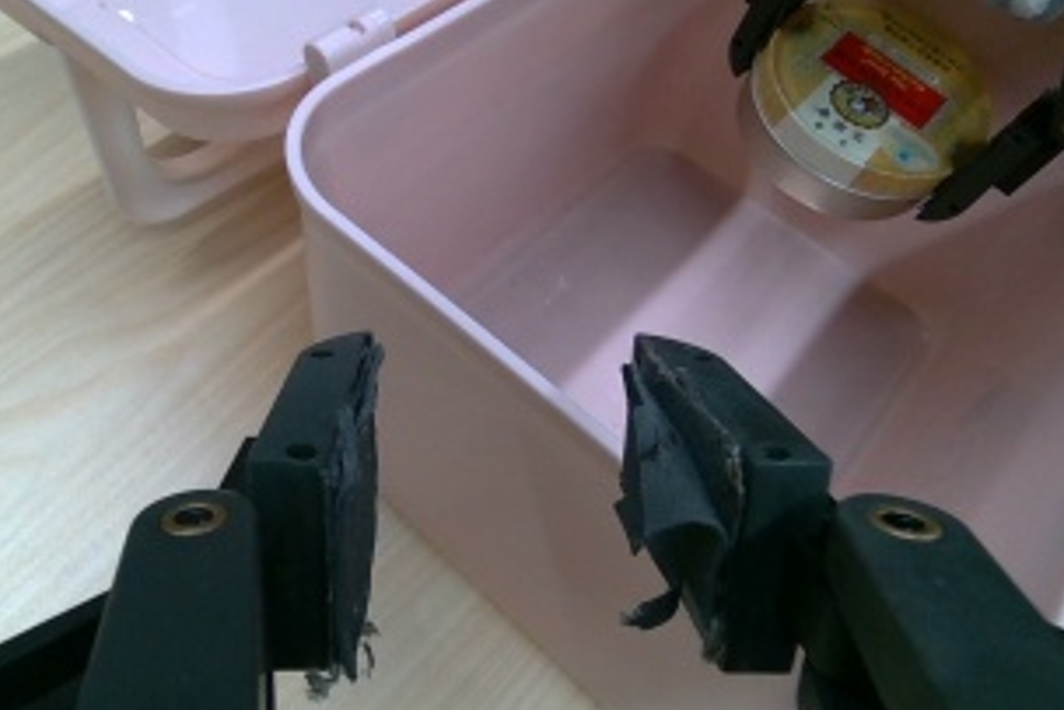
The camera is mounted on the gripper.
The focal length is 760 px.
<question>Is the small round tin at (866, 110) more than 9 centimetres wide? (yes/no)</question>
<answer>no</answer>
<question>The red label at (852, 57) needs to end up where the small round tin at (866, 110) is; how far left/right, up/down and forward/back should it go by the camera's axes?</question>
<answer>0.0 centimetres to the right, 1.8 centimetres down, 0.7 centimetres back</answer>
